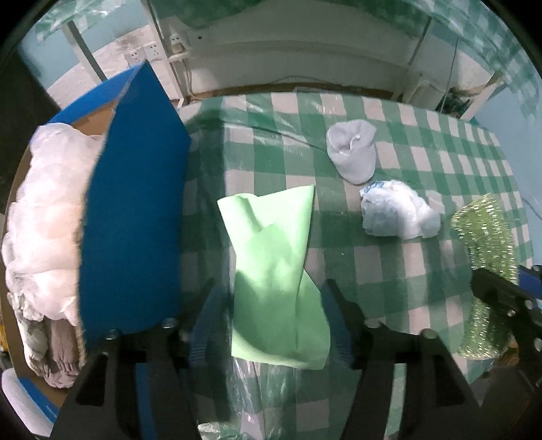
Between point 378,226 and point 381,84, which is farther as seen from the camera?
point 381,84

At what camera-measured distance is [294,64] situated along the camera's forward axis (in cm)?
58.3

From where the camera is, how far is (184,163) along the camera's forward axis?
183 mm

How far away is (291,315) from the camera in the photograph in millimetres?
138

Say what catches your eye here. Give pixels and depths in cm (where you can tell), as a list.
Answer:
- scrub cloth (484, 257)
- light green cloth (274, 271): 14.8 cm
- checked table (400, 271): 17.2 cm

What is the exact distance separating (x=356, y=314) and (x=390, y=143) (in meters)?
0.219

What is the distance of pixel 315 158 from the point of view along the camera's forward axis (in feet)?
0.645

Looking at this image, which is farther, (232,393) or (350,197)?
(350,197)

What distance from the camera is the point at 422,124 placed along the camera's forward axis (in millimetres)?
211

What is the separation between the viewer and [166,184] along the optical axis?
0.147 m

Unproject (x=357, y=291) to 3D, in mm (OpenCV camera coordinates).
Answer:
(77, 56, 165)

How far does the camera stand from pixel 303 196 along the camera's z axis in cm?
17.7

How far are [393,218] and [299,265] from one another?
0.286 feet

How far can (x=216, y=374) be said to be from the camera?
0.447 feet

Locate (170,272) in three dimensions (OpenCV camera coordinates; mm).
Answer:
(-77, 35, 145)

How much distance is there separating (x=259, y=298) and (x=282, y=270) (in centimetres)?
2.6

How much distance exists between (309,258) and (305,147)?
0.360ft

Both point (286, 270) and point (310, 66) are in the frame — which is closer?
point (286, 270)
